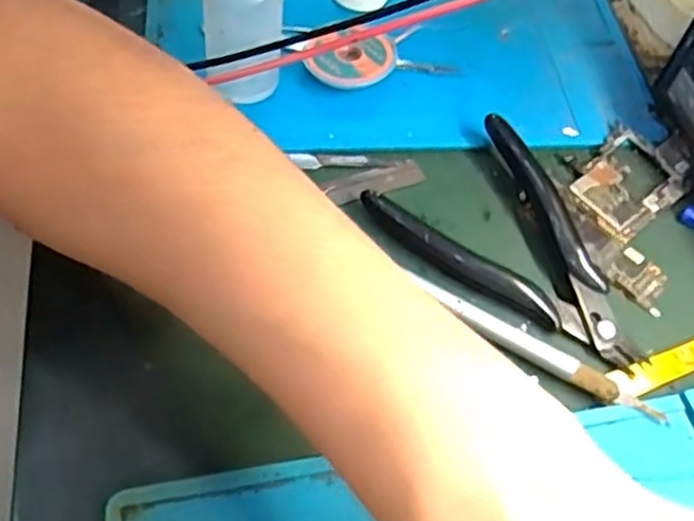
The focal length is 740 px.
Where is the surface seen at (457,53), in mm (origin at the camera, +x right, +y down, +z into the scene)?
(56, -106, 380)

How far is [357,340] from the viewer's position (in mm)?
179

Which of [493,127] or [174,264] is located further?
[493,127]

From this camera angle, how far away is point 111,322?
280mm

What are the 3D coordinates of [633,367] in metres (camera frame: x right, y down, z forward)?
(0.107, 0.040, 0.295)

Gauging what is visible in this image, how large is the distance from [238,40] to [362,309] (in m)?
0.179

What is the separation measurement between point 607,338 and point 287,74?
0.604 feet

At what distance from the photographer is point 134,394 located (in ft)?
0.877

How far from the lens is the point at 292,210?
0.197m

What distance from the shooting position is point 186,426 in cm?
26.4

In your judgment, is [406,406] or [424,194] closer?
[406,406]

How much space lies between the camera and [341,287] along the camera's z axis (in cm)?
18.8

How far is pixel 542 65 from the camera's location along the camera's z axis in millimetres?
381

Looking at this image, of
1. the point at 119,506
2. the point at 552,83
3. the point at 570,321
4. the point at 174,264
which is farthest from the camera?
the point at 552,83

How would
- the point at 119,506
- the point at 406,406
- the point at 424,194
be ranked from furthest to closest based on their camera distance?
the point at 424,194 > the point at 119,506 > the point at 406,406

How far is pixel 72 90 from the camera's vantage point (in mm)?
199

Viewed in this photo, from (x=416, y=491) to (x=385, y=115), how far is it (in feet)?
0.723

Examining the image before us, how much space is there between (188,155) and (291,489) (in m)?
0.123

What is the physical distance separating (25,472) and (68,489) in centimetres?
1.6

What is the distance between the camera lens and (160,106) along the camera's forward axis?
7.99 inches

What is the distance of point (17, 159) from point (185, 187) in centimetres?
5.4

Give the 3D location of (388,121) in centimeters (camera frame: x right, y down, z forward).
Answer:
(1.9, -6.6, 35.2)

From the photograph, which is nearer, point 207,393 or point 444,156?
point 207,393
